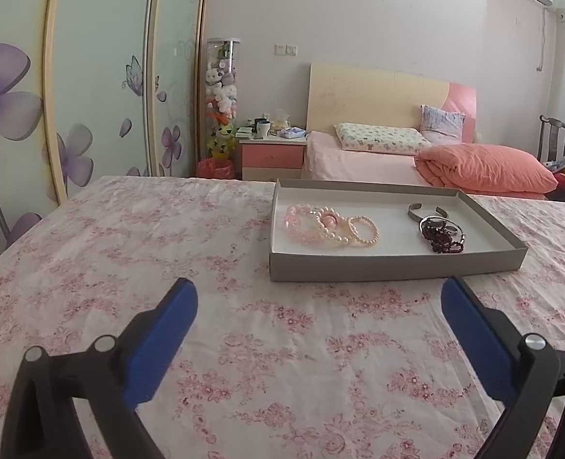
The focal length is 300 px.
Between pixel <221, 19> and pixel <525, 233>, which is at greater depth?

pixel <221, 19>

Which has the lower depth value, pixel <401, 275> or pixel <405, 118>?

pixel <401, 275>

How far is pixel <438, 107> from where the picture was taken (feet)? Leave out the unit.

6.7

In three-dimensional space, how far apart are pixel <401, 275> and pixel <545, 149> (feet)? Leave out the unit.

9.3

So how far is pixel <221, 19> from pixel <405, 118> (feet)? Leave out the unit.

5.5

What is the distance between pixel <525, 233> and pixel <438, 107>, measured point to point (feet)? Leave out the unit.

7.0

